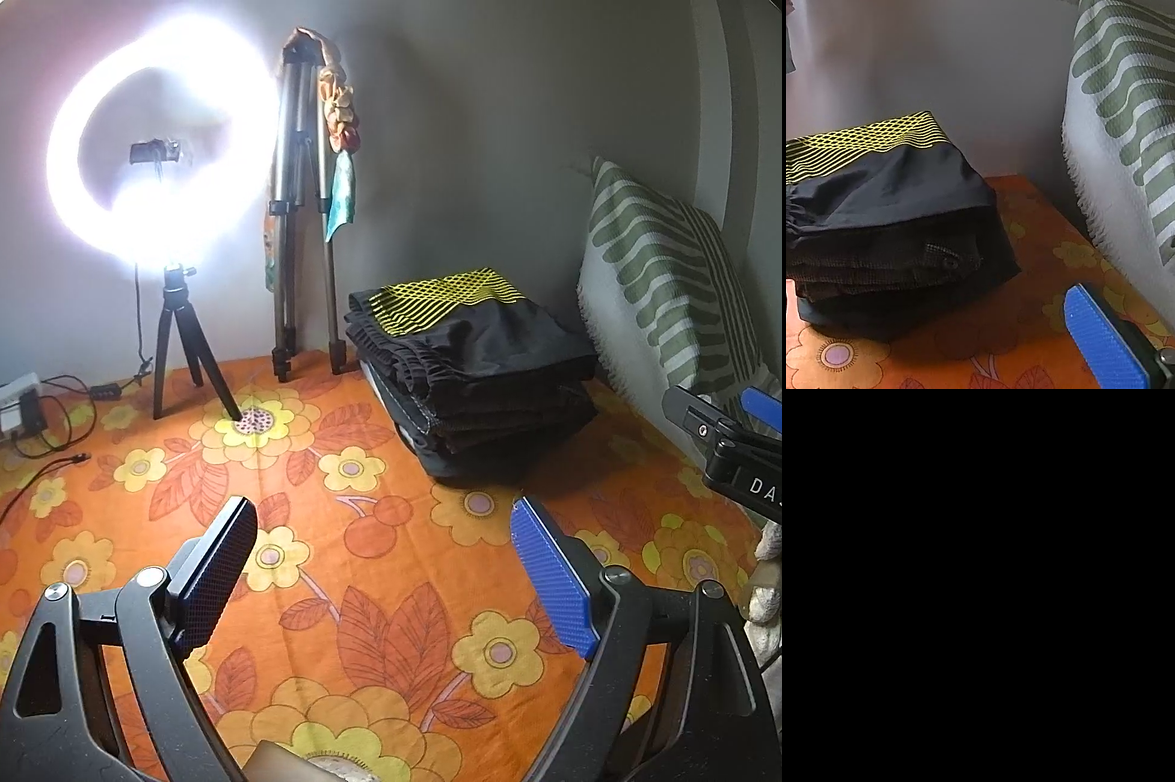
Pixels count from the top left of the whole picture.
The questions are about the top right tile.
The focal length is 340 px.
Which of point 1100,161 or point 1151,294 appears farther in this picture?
point 1100,161

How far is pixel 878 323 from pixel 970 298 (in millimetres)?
100

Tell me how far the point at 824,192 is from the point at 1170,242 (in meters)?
0.430

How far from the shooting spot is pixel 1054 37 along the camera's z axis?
0.595 metres

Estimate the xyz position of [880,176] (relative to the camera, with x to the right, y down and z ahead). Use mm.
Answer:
(-105, -19, 347)

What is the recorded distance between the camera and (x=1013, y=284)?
406 millimetres

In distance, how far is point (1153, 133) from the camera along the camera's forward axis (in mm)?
456

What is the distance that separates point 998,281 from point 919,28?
1.388ft

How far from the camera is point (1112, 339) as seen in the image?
81 millimetres

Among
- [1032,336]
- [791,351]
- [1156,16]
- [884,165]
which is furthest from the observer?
[1156,16]

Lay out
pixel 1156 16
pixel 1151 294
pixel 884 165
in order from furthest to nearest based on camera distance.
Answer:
pixel 1156 16 > pixel 1151 294 > pixel 884 165

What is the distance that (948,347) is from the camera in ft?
1.021

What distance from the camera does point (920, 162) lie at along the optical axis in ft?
1.220

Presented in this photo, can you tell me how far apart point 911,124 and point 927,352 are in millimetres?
291

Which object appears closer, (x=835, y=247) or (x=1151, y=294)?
(x=835, y=247)

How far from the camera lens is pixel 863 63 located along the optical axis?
51.4cm

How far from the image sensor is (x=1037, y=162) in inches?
27.53

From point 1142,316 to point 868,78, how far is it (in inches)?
21.38

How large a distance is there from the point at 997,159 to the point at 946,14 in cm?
29.3

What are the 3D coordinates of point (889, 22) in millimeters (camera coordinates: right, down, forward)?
(-143, -288, 498)

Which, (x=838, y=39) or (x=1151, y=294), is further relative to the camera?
(x=838, y=39)

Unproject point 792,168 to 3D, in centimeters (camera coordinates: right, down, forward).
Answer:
(-21.8, -3.1, 35.3)

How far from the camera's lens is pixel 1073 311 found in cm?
10.6
